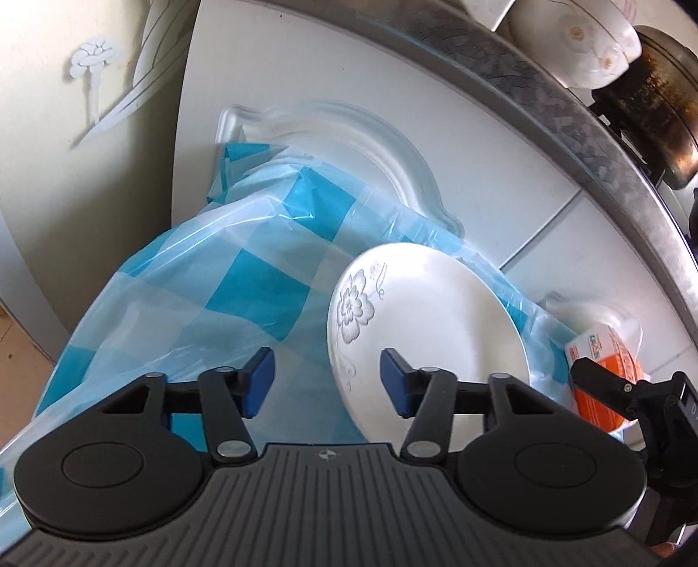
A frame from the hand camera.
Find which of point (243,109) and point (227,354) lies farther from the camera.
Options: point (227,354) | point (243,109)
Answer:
point (243,109)
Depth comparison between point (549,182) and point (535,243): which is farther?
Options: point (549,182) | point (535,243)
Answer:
point (535,243)
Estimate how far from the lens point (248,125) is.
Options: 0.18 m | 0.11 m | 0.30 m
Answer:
0.30 m
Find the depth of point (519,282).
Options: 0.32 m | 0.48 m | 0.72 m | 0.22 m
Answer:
0.32 m
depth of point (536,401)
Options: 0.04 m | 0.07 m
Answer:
0.07 m
